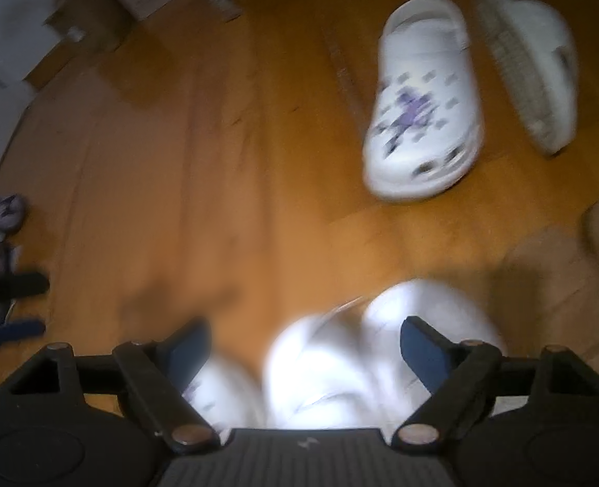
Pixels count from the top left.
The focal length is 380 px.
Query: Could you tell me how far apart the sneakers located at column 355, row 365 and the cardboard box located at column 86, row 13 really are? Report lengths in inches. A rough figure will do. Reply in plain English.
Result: Measured point to point, the sneakers located at column 355, row 365 and the cardboard box located at column 86, row 13 are 54 in apart.
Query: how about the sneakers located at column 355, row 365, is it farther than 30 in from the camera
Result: No
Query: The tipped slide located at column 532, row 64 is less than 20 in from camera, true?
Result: Yes
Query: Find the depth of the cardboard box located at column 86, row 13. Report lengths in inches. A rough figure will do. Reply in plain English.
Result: Relative to the camera, the cardboard box located at column 86, row 13 sits at a depth of 40 in.
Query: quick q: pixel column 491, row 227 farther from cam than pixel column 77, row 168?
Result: No
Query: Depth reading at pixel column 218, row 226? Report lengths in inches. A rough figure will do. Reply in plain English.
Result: In this image, the depth of pixel column 218, row 226 is roughly 20 in.
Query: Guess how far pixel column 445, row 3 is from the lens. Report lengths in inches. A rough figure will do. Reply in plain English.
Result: The camera depth at pixel column 445, row 3 is 14 in.
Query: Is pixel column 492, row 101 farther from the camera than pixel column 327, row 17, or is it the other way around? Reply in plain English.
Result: Of the pair pixel column 492, row 101 and pixel column 327, row 17, the one farther out is pixel column 327, row 17.
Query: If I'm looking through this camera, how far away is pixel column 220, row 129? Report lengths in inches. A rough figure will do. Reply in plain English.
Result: From the lens, pixel column 220, row 129 is about 24 in away.
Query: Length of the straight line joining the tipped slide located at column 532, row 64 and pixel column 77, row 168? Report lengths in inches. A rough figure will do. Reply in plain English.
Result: The direct distance between the tipped slide located at column 532, row 64 and pixel column 77, row 168 works out to 37 in.
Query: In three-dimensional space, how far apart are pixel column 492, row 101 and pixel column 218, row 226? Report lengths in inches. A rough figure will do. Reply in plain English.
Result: The distance of pixel column 492, row 101 from pixel column 218, row 226 is about 15 in.
